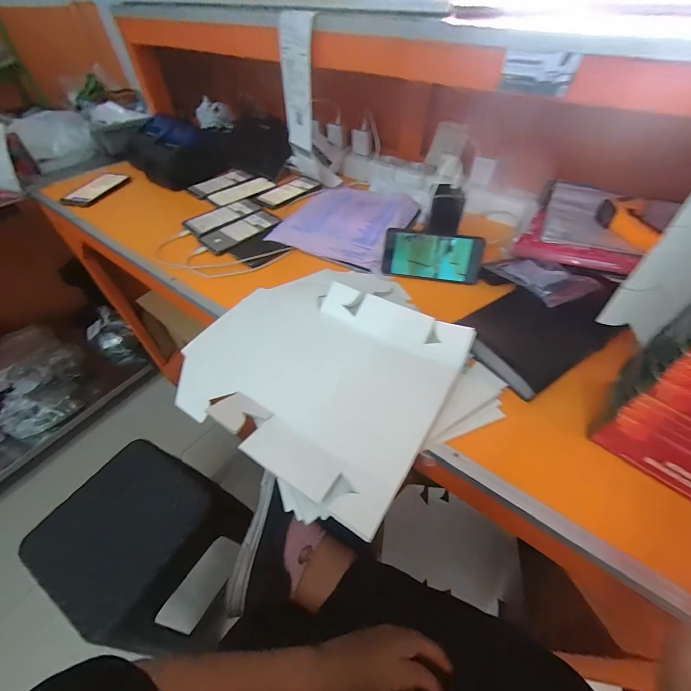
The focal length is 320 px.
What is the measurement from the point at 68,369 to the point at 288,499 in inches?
56.01

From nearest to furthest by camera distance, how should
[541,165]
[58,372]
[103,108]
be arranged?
1. [541,165]
2. [103,108]
3. [58,372]

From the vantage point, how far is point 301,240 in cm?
63.2

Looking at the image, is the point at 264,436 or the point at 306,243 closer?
the point at 264,436

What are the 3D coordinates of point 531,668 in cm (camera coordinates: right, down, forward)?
(25.0, 43.3, 42.6)

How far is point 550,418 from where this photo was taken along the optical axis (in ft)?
1.257

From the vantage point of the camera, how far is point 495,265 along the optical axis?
54.9cm

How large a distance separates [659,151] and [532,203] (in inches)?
7.10

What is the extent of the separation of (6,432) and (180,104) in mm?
1228

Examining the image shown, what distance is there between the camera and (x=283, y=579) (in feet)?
1.344

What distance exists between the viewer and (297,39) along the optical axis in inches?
21.10

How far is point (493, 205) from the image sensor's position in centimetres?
67.7

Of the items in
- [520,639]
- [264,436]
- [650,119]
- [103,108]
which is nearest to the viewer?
[264,436]

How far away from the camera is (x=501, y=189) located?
66.0 centimetres

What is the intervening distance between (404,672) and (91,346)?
158.9 centimetres

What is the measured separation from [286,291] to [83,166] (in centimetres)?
92.6

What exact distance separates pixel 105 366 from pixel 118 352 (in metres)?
0.076

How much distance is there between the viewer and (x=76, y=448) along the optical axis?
128.8 centimetres

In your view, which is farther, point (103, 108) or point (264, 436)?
point (103, 108)

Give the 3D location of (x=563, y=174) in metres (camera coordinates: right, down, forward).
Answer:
(0.407, -0.320, 0.592)

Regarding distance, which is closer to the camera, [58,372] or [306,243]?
[306,243]

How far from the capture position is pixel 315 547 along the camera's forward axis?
1.434 ft

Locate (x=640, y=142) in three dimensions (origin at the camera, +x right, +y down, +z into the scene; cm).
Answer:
(47.9, -32.9, 51.5)
